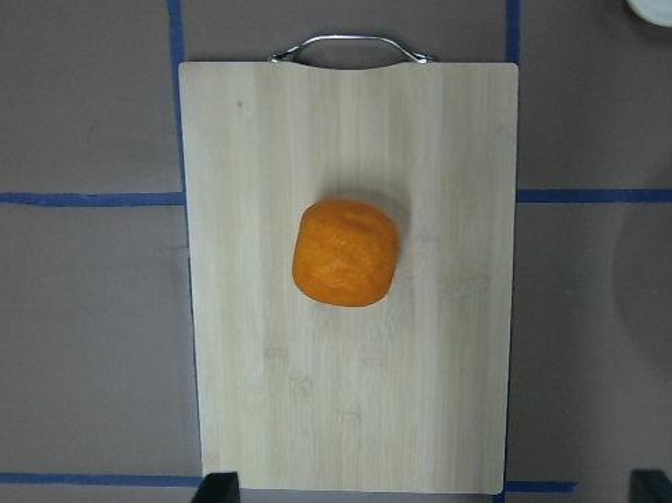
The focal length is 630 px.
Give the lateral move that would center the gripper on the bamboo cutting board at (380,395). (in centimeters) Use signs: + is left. 1.2
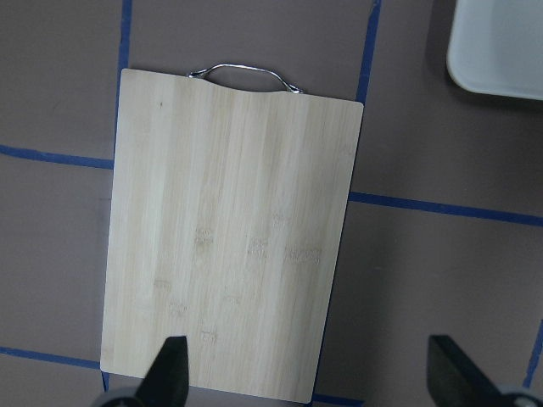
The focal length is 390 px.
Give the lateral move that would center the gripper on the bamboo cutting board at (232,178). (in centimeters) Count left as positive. 5.4
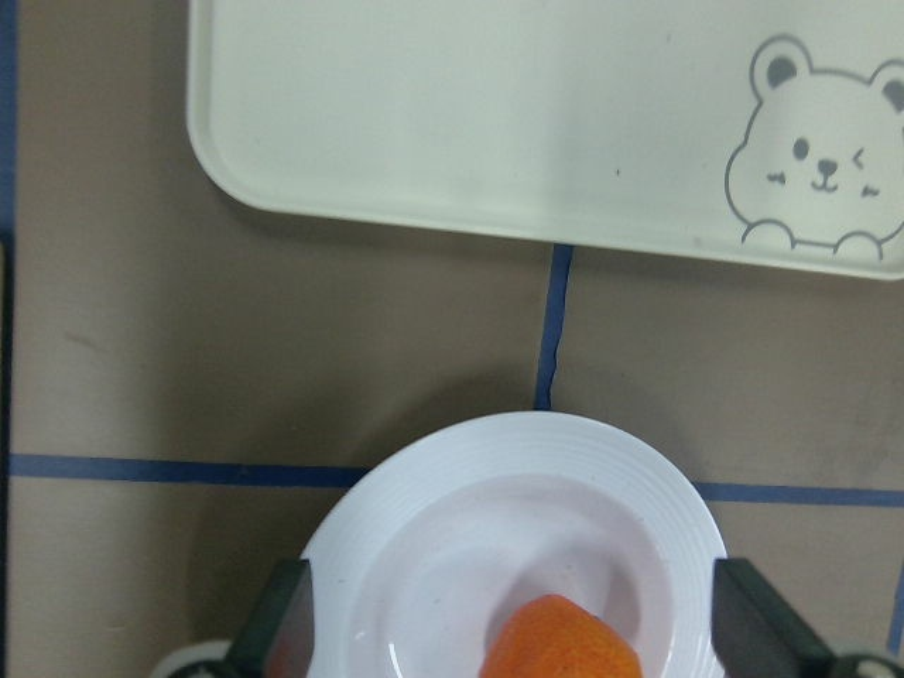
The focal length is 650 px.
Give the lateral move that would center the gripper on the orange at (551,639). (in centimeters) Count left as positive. -3.3
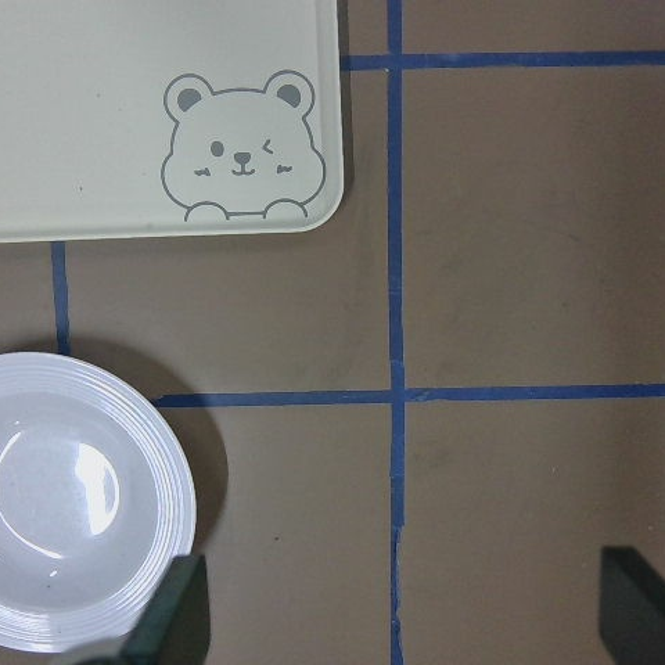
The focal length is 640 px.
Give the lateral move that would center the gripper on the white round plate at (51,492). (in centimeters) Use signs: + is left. 23.7
